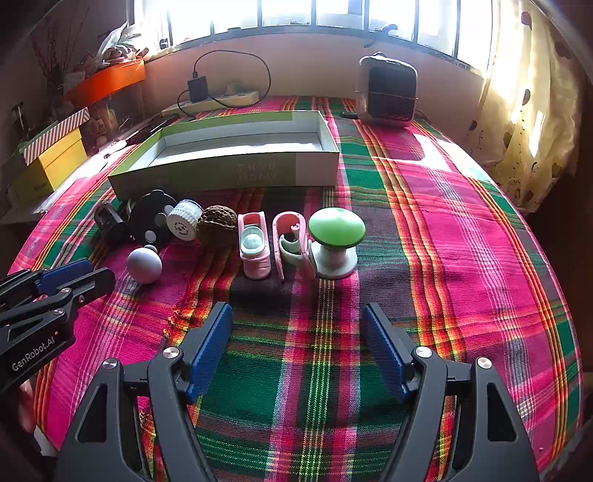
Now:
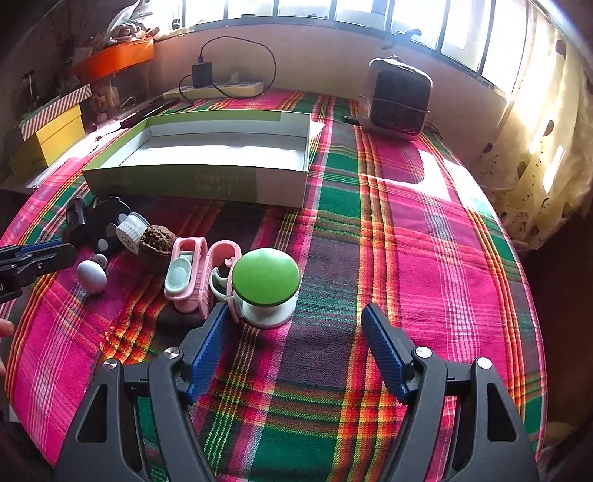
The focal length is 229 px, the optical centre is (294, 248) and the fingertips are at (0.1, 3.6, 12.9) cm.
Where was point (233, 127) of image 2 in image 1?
[248, 129]
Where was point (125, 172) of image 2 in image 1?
[158, 171]
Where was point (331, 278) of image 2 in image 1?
[377, 235]
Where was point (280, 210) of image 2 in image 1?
[318, 189]
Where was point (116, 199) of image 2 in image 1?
[160, 192]
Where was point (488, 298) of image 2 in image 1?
[501, 241]
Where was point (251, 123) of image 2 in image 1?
[264, 124]
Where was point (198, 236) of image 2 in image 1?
[258, 211]
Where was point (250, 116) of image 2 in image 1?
[262, 118]
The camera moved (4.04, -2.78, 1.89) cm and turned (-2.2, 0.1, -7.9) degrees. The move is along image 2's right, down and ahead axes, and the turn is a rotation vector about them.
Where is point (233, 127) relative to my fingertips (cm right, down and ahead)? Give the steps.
Same point in image 1: (248, 129)
Lens distortion: too large to triangulate
Depth ~ 26.9 cm
Right of the camera ~ -8.3 cm
Down from the camera ~ -16.3 cm
From the fingertips = (right, down, depth) - fingertips = (-8.3, -16.3, 26.9) - (0.1, 3.6, 12.9) = (-8.4, -19.9, 14.0) cm
Between the fingers? no
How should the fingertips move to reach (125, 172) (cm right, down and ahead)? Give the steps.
Same point in image 1: (158, 171)
Lens distortion: too large to triangulate
Depth ~ 16.3 cm
Right of the camera ~ -16.0 cm
Down from the camera ~ -7.2 cm
From the fingertips = (right, down, depth) - fingertips = (-16.0, -7.2, 16.3) - (0.1, 3.6, 12.9) = (-16.1, -10.8, 3.4) cm
Between the fingers? no
